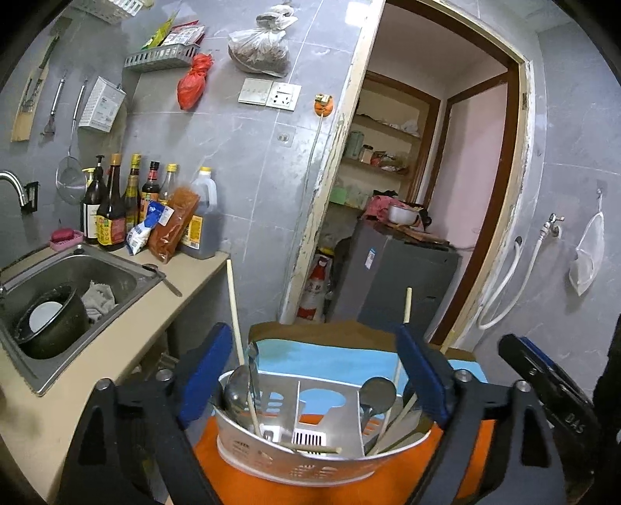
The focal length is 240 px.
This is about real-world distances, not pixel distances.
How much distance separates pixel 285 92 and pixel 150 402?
72.5cm

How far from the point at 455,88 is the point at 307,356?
218.2 cm

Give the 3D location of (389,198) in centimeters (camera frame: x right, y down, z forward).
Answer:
(59.2, -48.6, 170.8)

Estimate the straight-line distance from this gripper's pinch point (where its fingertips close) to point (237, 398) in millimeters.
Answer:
86

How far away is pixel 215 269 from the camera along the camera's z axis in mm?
605

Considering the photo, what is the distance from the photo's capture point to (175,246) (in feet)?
1.874

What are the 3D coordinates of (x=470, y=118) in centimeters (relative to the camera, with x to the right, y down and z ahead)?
(109.7, -99.6, 115.3)

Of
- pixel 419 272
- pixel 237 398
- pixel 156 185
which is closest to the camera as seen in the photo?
pixel 237 398

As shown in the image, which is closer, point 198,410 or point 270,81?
point 198,410

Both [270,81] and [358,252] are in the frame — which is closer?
[270,81]

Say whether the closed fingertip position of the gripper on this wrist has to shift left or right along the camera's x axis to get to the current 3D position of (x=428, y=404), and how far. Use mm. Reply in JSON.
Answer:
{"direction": "right", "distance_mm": 45}

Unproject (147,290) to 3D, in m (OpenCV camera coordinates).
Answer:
(-0.346, 0.060, 0.414)

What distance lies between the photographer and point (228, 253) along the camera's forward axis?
721mm

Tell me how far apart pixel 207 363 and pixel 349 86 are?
29.56 inches

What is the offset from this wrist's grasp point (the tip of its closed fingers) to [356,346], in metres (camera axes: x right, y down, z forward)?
(0.083, 0.120, 0.286)

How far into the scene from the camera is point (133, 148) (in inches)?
23.13

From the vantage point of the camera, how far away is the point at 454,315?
891mm

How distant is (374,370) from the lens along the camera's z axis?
14.63 inches

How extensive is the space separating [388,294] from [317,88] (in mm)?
985

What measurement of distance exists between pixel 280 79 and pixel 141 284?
0.654 m

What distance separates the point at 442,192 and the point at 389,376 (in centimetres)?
157.6

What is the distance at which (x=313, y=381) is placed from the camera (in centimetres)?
19.9

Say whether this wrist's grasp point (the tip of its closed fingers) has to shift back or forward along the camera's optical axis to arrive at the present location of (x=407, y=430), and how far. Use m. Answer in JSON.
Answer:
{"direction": "forward", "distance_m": 0.032}

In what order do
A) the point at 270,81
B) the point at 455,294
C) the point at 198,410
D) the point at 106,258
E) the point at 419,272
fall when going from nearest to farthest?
the point at 198,410, the point at 106,258, the point at 270,81, the point at 455,294, the point at 419,272

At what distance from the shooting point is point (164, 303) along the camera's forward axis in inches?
15.82

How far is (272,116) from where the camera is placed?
583 millimetres

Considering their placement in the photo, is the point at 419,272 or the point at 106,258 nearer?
the point at 106,258
